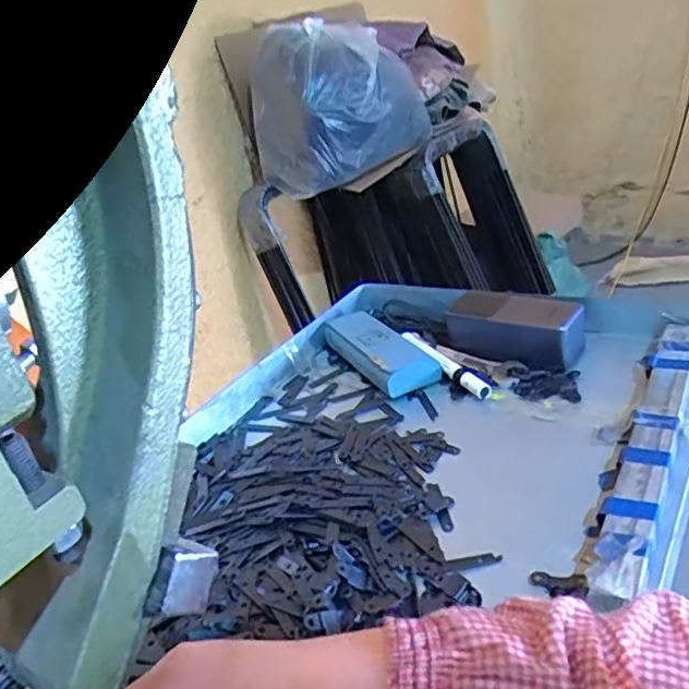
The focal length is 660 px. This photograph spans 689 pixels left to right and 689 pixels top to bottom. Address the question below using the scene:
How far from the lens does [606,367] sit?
0.615m

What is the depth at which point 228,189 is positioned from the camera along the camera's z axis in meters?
1.537

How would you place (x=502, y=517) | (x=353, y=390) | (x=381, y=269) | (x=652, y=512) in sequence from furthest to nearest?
(x=381, y=269), (x=353, y=390), (x=502, y=517), (x=652, y=512)

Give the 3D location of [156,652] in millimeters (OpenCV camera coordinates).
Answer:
(-116, 189, 404)

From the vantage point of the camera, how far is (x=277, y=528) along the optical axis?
19.42 inches

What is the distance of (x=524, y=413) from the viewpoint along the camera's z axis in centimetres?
57.8

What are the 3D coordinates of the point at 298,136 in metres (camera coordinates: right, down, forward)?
(-0.096, -0.432, 1.364)

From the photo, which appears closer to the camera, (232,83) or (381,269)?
(232,83)

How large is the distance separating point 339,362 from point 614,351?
282 mm

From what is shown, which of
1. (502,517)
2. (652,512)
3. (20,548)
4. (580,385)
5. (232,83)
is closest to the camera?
(20,548)

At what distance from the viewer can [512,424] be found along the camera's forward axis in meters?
0.569

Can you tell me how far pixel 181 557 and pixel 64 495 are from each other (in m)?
0.045

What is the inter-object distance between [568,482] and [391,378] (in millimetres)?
194

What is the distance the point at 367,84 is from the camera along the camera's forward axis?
133.6cm

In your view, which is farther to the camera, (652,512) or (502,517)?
(502,517)

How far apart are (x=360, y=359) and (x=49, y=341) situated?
0.477 m

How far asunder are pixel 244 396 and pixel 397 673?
1.343 ft

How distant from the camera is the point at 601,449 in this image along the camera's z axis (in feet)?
1.696

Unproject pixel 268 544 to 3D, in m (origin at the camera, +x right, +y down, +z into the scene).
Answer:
(-0.055, 0.146, 0.480)

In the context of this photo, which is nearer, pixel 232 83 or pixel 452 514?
pixel 452 514

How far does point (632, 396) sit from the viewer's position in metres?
0.561

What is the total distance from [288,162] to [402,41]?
16.52 inches

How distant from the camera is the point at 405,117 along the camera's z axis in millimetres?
1438
